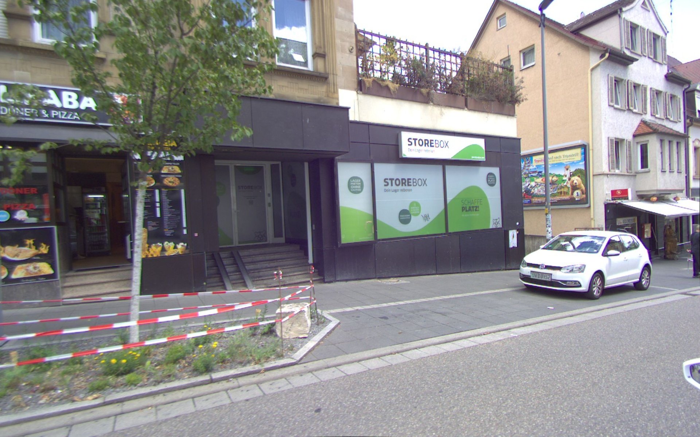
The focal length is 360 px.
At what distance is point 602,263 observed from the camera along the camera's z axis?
828cm

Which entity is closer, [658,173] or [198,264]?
[198,264]

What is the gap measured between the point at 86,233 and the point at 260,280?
597 centimetres

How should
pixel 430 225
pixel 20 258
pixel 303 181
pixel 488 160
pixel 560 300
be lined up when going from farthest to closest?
pixel 488 160 > pixel 430 225 > pixel 303 181 > pixel 560 300 > pixel 20 258

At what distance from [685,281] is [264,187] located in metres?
12.7

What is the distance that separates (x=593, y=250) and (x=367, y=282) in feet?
17.3

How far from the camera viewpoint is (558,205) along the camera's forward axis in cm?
1826

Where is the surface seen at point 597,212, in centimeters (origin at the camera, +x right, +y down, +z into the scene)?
(1143, -38, 1673)

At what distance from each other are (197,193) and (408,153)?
19.2 ft

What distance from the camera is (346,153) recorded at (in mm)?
9512

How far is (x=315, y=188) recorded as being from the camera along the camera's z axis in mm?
9344

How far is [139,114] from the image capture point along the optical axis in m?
3.89

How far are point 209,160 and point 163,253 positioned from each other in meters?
2.08

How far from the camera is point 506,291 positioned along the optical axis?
8.12m

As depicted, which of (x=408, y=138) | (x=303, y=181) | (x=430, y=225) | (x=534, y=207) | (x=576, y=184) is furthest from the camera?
(x=534, y=207)

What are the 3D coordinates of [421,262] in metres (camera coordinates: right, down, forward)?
(2.09, 1.19, 10.88)

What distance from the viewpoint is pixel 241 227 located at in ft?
36.6

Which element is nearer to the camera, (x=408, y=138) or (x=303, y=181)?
(x=303, y=181)

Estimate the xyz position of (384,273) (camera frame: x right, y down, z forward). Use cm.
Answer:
(88, 141, 1009)

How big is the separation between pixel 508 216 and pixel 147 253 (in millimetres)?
11234

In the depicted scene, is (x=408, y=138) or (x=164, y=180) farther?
(x=408, y=138)

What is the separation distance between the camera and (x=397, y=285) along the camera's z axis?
28.1 ft

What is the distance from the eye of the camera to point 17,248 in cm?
614
